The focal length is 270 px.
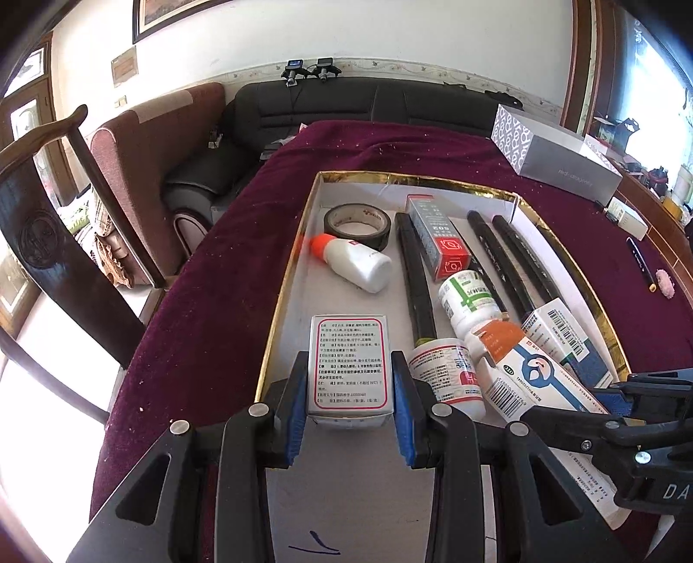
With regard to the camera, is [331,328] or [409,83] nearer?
[331,328]

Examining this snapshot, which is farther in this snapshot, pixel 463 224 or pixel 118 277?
pixel 118 277

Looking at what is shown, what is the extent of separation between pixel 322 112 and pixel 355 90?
21.8 centimetres

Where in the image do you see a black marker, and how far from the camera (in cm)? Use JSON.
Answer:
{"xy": [416, 282], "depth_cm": 18.0}

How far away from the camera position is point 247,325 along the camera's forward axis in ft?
0.54

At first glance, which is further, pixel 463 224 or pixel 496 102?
pixel 496 102

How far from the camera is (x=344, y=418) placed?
8.9 centimetres

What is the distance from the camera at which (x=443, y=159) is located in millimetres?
394

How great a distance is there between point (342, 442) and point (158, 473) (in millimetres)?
93

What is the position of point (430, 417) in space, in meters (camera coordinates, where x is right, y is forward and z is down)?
(0.026, 0.073, 0.039)

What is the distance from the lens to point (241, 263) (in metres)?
0.20

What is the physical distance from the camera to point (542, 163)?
1.167 ft

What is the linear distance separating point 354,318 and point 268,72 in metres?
1.77

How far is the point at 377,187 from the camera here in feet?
0.81

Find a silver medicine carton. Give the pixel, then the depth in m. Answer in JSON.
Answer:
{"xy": [349, 367], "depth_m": 0.101}

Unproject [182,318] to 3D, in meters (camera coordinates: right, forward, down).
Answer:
(-0.119, 0.165, 0.019)

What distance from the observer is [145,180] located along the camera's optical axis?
32.43 inches

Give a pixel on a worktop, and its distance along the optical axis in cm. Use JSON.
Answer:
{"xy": [208, 303], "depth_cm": 17.5}

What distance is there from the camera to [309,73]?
110.3cm

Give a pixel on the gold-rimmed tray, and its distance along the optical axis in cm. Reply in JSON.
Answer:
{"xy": [284, 295], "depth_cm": 13.3}

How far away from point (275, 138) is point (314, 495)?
1514 mm
